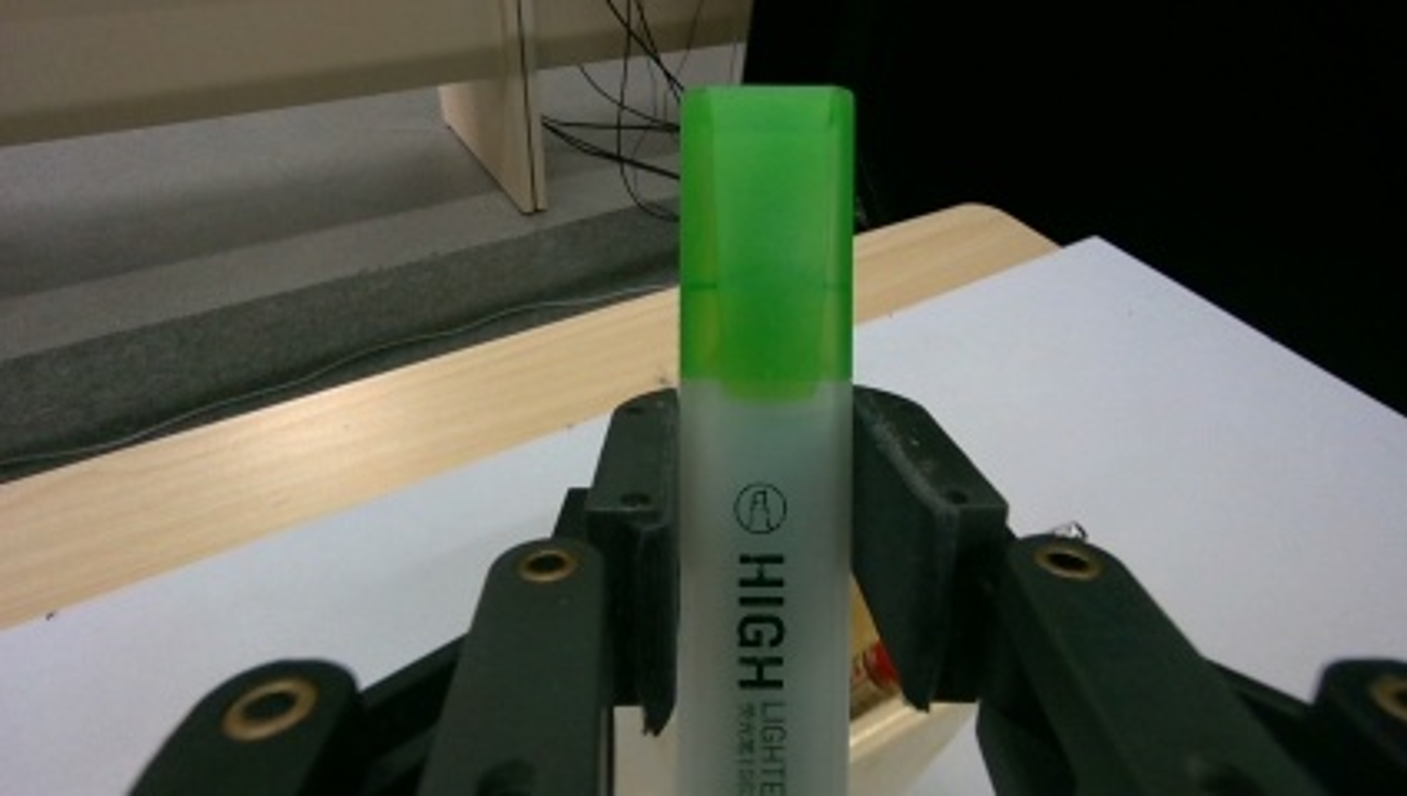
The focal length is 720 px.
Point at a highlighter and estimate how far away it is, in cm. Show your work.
Pixel: (768, 134)
Endpoints: (683, 440), (849, 441)
Span in the image = sqrt((849 - 683)^2 + (441 - 440)^2) = 166 px
Actual span: about 2.1 cm
Depth = focal length * actual span / span in the image = 720 * 2.1 / 166 = 9.1 cm
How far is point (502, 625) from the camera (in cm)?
6.1
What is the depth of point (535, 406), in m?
0.37
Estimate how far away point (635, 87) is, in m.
2.13
